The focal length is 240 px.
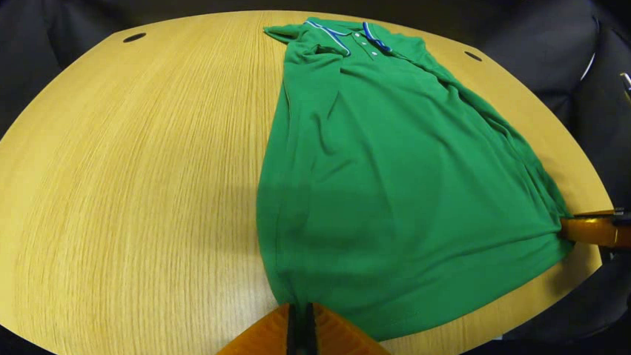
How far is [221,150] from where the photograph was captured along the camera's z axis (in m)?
0.174

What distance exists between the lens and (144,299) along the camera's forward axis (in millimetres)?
100

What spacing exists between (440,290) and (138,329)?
0.211m

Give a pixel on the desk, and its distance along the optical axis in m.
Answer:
(118, 194), 0.134 m

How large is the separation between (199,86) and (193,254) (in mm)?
196

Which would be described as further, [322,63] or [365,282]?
[322,63]

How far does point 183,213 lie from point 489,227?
252 millimetres

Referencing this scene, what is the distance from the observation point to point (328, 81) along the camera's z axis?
0.790ft

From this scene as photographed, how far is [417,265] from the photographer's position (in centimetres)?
14.4

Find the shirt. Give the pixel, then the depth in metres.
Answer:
(385, 187), 0.177 metres

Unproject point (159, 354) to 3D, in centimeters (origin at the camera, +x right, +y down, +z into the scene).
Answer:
(-9.4, 12.0, 8.1)

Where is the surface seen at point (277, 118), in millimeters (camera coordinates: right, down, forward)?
(-32, -58, 200)

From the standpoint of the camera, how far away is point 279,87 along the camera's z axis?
0.766ft

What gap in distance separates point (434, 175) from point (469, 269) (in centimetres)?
9.7

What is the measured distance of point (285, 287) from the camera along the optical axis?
0.416 ft

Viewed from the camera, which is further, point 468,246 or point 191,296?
point 468,246

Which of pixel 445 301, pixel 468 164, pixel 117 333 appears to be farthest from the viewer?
pixel 468 164

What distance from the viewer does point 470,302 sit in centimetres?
13.5

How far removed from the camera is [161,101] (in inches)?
7.68
